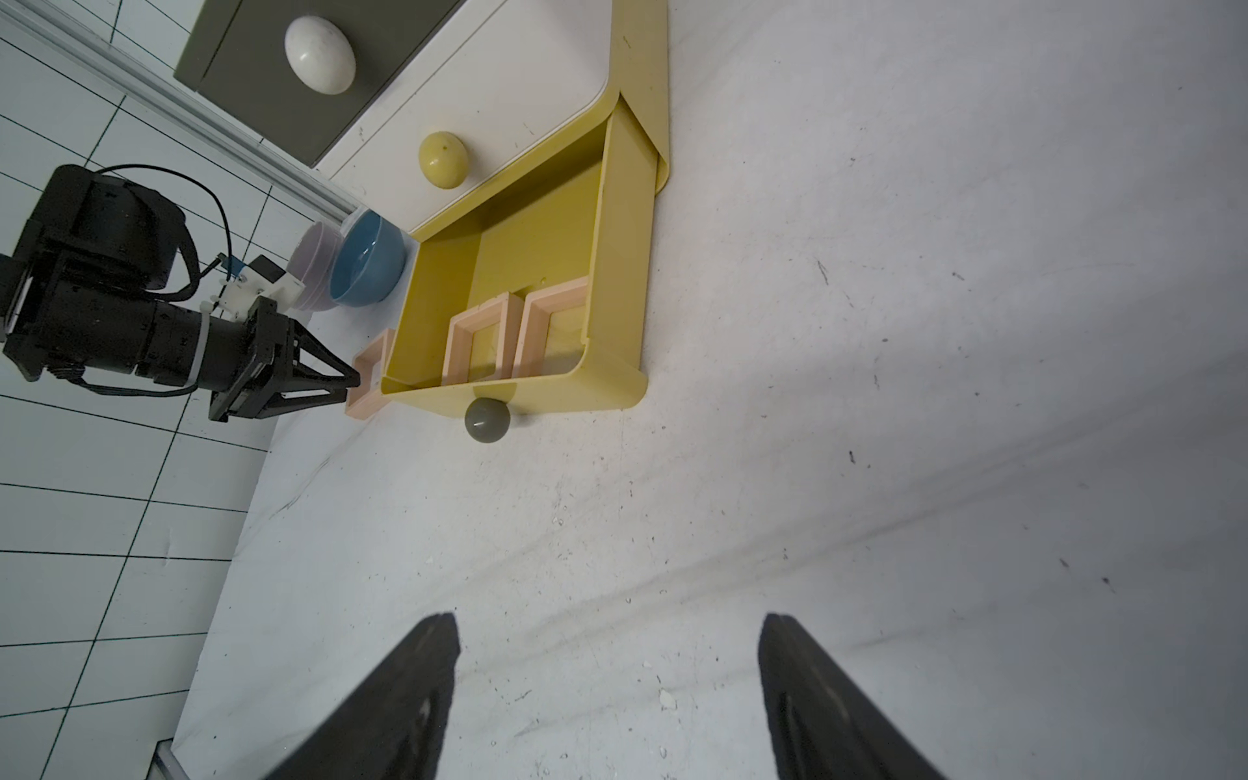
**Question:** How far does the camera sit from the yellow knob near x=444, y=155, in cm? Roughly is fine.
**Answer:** Looks like 25 cm.

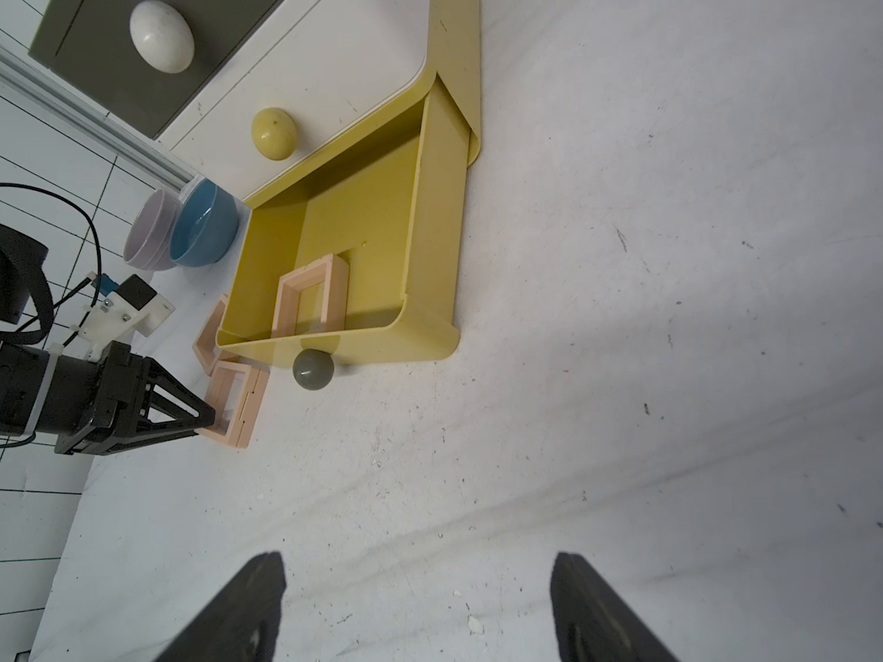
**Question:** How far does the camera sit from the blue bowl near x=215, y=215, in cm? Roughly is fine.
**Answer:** Looks like 48 cm.

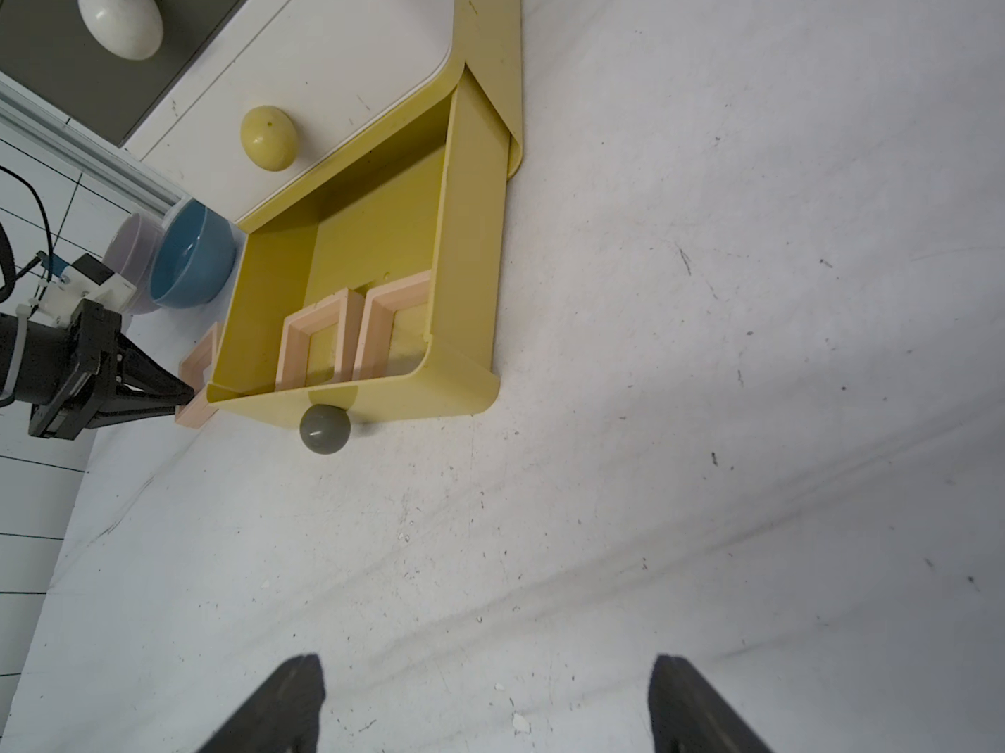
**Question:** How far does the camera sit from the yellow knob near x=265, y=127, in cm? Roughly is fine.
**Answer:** Looks like 24 cm.

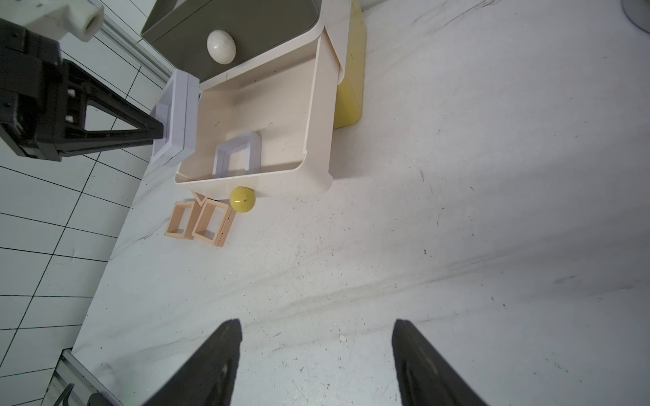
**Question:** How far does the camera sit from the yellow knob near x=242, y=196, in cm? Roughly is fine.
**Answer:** Looks like 26 cm.

